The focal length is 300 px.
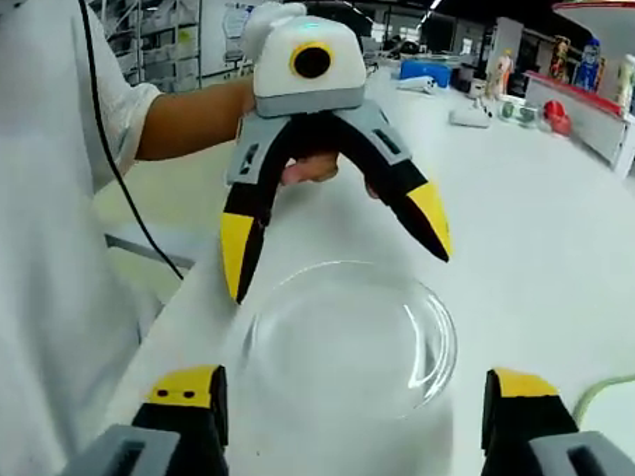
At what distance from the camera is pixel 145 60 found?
342.6 cm

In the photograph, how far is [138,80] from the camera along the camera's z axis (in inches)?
135.16

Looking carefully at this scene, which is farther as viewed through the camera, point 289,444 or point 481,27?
point 481,27

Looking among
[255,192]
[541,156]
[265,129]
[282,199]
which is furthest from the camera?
[541,156]

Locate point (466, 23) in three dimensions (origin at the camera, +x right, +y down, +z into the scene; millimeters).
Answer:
(3001, -4660, 4486)

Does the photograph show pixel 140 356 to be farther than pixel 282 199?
No

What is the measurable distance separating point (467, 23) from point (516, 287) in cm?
697.3

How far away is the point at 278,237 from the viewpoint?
0.759 feet

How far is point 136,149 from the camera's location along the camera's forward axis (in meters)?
0.299

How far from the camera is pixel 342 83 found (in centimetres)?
17.7

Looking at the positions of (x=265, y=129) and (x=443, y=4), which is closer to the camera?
(x=265, y=129)

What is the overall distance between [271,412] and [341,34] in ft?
0.712

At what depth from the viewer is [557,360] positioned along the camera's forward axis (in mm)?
130

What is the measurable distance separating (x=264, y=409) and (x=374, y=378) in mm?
59

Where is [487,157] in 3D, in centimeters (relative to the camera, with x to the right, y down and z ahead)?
(25.9, -12.6, 39.0)

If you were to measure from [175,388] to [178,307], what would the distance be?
9.9 centimetres

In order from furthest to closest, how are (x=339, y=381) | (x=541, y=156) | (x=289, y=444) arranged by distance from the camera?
(x=541, y=156) → (x=339, y=381) → (x=289, y=444)

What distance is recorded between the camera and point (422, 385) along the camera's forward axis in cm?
13.4

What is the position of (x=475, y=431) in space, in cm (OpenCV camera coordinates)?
(7.5, 9.9, 10.8)

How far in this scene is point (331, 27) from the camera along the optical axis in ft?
0.499

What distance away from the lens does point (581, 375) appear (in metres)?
0.117

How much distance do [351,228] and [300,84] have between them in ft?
0.396

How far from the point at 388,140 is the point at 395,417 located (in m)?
0.169
